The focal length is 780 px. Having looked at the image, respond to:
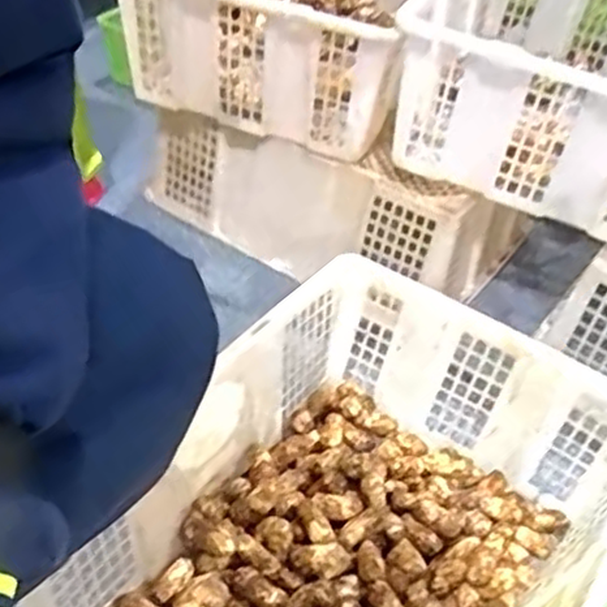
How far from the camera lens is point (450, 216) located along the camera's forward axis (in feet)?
2.85

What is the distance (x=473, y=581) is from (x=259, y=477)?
0.21 metres

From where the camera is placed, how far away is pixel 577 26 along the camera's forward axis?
1.11 meters

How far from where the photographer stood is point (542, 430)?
752mm

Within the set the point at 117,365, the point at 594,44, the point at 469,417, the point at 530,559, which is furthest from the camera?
the point at 594,44

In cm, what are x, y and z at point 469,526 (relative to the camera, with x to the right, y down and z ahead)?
(15.7, 21.0, 71.8)

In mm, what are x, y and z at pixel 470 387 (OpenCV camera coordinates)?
(166, 84, 774)

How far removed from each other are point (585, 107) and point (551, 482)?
0.36m

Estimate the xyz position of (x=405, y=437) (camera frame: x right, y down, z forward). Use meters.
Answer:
(0.106, 0.139, 0.799)

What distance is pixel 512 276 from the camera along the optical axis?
1.06 metres

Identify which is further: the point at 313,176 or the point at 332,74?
the point at 313,176

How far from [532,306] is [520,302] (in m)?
0.02

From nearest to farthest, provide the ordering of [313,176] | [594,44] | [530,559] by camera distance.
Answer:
[530,559]
[313,176]
[594,44]

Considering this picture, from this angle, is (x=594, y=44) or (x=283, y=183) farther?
(x=594, y=44)

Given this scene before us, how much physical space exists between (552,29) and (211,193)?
507 mm

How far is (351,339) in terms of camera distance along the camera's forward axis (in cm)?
82.7

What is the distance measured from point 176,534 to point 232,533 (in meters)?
0.05

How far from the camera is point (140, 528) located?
24.58 inches

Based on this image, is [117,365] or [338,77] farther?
[338,77]

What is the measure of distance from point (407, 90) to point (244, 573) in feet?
1.67

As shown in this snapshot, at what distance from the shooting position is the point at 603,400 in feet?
2.33

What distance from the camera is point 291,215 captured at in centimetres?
99.2

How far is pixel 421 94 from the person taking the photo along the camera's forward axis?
82.6cm
